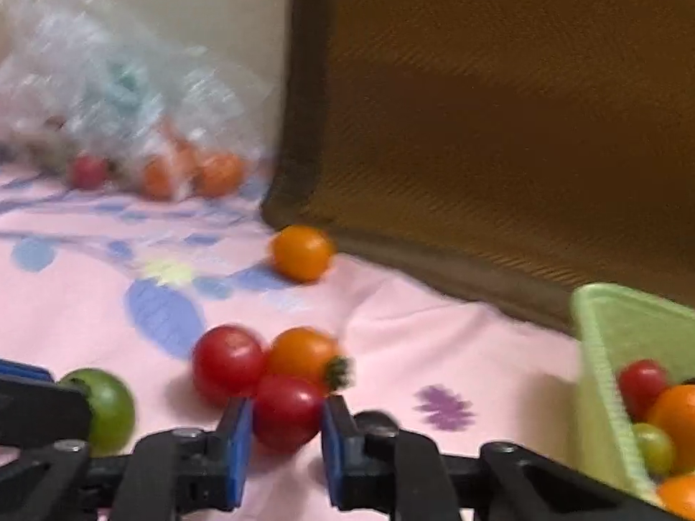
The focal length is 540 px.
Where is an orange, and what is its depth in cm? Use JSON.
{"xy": [688, 413], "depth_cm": 16.2}
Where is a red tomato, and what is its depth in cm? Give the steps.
Position in the image: (230, 359)
Edges: (192, 366), (264, 366)
Span in the image = 264 − 192 = 72 px
True span ≈ 2.5 cm
Depth = focal length × true span ÷ span in the image = 540 × 2.5 ÷ 72 = 18.8 cm
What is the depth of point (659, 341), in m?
0.215
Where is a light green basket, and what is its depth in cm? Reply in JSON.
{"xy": [620, 326], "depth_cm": 21.9}
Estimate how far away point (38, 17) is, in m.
0.394
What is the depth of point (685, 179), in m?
0.275
